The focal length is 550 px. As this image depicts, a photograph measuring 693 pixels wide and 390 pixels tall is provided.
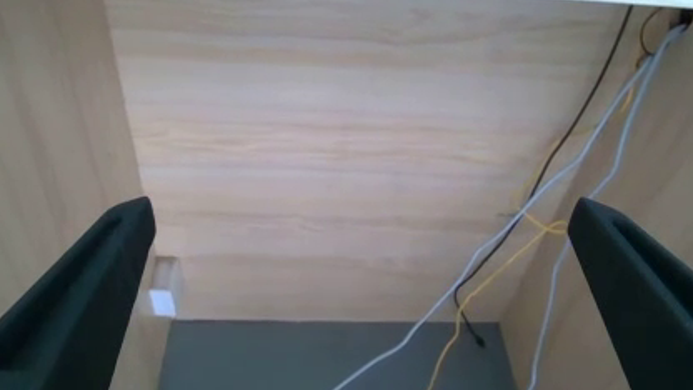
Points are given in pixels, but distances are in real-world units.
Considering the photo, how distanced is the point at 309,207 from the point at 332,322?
0.33m

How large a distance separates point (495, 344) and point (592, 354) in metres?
0.30

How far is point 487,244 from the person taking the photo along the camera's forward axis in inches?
41.58

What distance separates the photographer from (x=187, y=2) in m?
0.72

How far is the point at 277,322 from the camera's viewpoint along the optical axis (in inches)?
45.67

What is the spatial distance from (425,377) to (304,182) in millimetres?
483

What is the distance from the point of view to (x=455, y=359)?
1.15 m

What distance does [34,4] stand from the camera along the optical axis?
528 millimetres

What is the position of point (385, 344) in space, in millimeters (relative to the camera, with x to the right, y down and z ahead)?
(83, 311, 1151)

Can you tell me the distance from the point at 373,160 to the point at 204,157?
266mm

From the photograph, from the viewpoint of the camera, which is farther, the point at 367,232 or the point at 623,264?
the point at 367,232

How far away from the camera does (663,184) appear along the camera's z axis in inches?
30.18

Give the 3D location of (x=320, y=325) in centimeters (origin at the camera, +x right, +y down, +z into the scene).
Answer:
(-5.2, 27.7, 116.4)

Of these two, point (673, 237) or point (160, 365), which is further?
point (160, 365)

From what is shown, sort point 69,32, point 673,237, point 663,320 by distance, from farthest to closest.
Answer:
point 673,237 → point 69,32 → point 663,320

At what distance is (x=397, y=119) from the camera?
86.1 cm

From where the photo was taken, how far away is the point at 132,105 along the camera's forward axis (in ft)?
2.66

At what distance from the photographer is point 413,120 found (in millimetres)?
866

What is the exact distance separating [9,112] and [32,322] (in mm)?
464

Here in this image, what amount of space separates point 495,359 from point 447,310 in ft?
0.45

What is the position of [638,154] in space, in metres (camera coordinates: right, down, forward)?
(0.410, -0.055, 0.815)

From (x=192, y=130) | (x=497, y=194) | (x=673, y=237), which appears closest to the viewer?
(x=673, y=237)

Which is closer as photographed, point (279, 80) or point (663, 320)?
point (663, 320)
